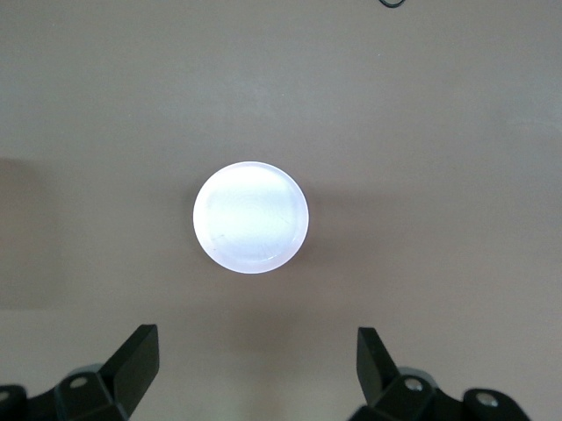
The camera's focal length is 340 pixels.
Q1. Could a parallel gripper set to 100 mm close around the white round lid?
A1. no

